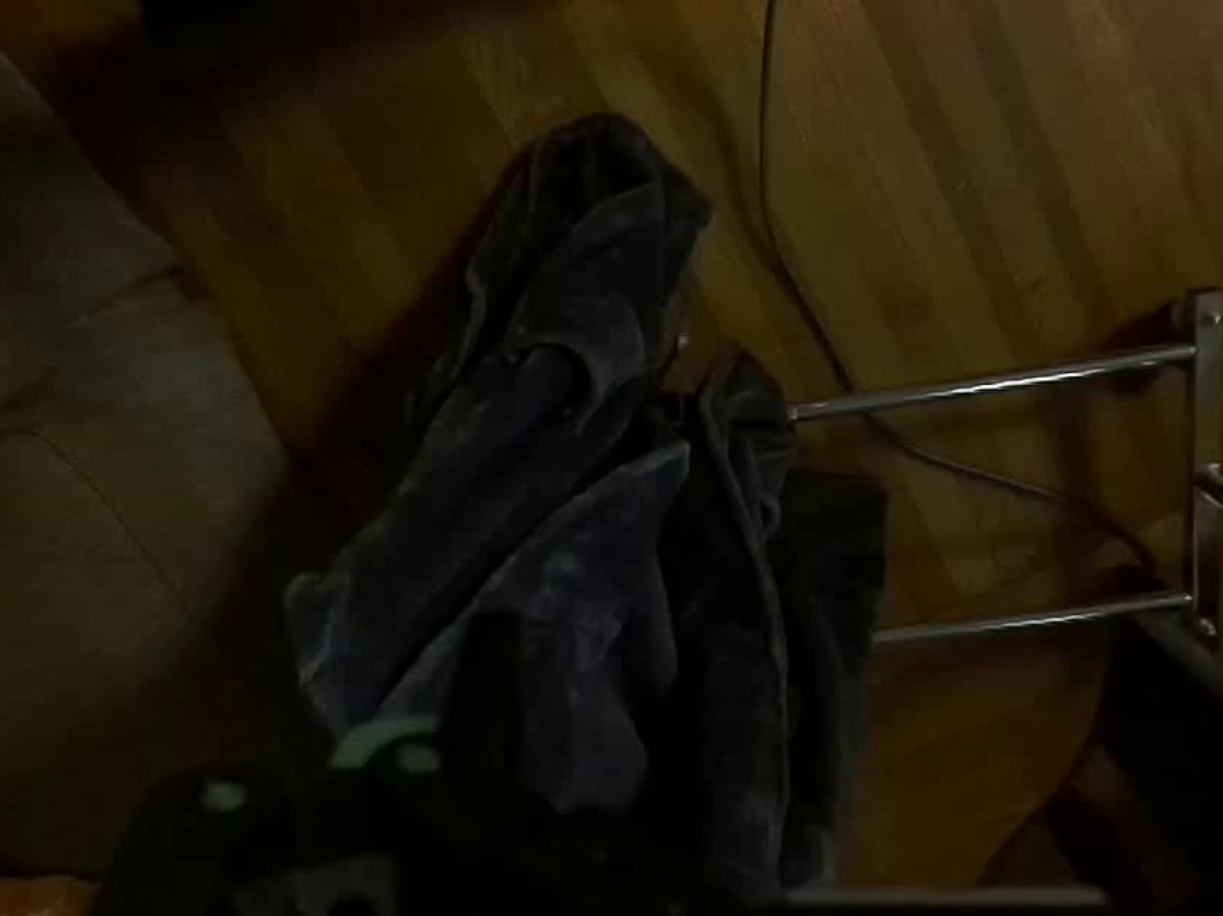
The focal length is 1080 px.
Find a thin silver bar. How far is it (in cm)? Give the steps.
Pixel: (1158, 356)
Endpoints: (789, 415), (1194, 350)
Span in the image = sqrt((1194 - 789)**2 + (415 - 350)**2) = 410 px
Real span ~ 38.2 cm
Distance = focal length * real span / span in the image = 1080 * 38.2 / 410 = 100.6 cm
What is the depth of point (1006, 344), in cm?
113.6
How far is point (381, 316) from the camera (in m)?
1.177
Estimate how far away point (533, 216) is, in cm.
107.4
